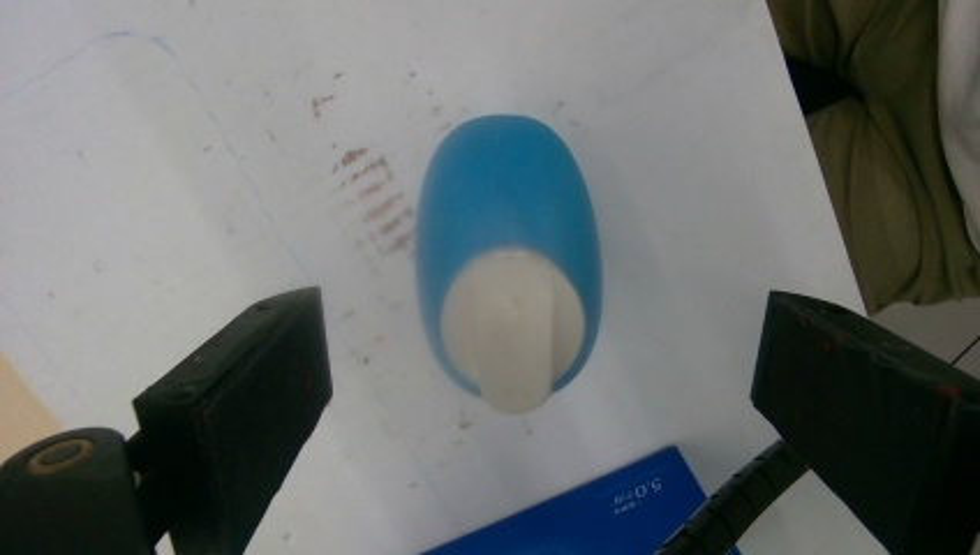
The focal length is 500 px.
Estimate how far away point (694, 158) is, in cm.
28.8
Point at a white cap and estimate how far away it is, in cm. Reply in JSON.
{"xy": [511, 306], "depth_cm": 10.7}
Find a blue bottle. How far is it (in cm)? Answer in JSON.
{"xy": [509, 271], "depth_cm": 11.2}
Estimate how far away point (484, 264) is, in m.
0.12
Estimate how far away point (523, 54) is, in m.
0.28
